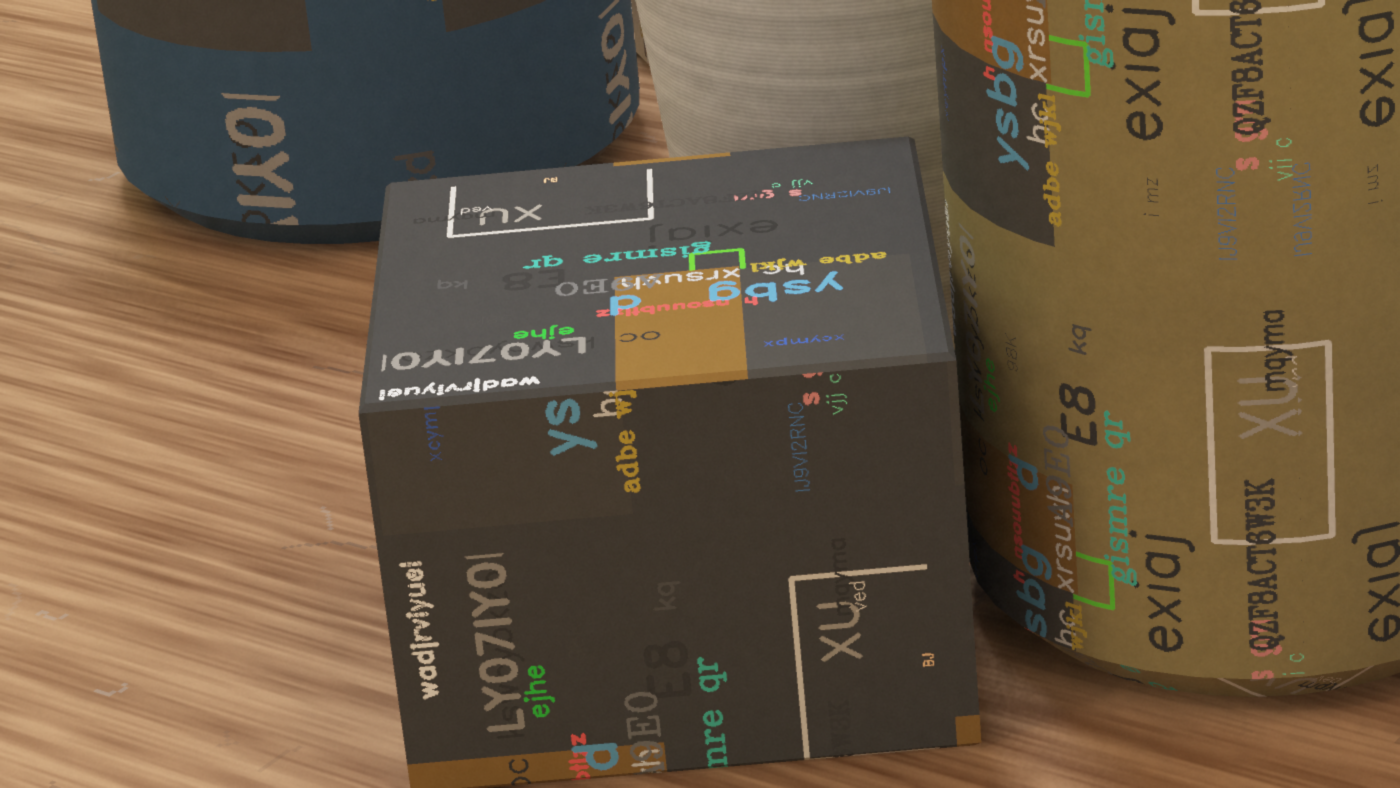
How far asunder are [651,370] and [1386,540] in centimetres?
8.9

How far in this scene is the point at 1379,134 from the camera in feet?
1.46

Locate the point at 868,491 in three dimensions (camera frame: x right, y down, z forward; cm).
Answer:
(1.9, 1.1, 46.2)

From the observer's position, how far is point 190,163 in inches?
24.70

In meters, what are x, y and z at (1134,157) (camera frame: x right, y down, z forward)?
(0.049, -0.027, 0.449)

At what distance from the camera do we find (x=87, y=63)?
2.342 ft

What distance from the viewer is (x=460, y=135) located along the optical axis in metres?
0.62

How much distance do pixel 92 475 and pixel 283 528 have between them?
3.6cm

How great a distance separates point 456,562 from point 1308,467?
0.325 ft

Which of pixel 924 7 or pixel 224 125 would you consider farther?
pixel 224 125

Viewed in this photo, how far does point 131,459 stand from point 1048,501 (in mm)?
152

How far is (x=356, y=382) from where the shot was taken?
58.4 cm

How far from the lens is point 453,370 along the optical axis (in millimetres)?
462

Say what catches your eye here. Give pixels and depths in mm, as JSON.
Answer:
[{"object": "box", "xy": [668, 467], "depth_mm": 460}]

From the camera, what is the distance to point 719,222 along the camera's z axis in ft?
1.62

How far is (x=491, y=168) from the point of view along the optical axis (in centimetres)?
62.4

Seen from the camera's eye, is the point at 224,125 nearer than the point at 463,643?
No

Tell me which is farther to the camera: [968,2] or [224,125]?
[224,125]
